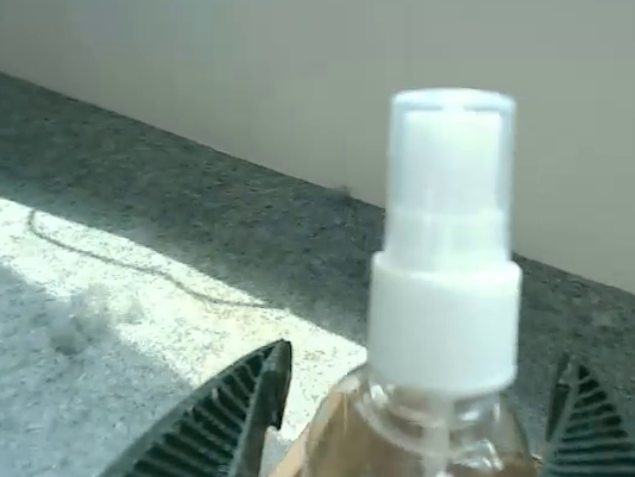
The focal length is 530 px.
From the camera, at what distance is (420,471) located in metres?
0.085

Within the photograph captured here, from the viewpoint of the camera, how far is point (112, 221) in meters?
0.296

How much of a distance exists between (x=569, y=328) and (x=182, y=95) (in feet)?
0.927

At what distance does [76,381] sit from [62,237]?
10.0 centimetres

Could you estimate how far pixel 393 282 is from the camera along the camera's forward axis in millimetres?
97

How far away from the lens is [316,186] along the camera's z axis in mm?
344

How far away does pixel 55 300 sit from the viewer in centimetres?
24.5

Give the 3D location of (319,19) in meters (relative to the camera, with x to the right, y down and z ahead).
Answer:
(0.001, -0.119, 0.295)

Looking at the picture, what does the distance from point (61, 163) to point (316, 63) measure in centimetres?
17.2

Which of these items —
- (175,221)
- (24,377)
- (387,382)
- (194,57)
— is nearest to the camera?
(387,382)

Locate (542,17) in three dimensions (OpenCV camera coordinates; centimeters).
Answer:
(10.0, -9.8, 23.7)

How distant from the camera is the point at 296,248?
11.32 inches

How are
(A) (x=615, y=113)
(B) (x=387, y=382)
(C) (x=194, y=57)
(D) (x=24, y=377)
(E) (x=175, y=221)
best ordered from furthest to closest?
(C) (x=194, y=57), (E) (x=175, y=221), (A) (x=615, y=113), (D) (x=24, y=377), (B) (x=387, y=382)

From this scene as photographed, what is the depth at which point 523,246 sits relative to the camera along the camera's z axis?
0.292 meters

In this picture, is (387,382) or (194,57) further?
(194,57)

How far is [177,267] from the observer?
0.880 feet

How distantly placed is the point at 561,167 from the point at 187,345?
0.196 meters

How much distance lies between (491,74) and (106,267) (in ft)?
0.687

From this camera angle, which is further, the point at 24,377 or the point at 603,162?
the point at 603,162

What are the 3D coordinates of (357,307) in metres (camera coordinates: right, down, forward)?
(0.019, 0.033, 0.251)

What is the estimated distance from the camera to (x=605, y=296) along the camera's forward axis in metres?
0.268

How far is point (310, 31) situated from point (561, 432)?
10.33 inches

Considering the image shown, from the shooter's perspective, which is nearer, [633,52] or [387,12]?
[633,52]
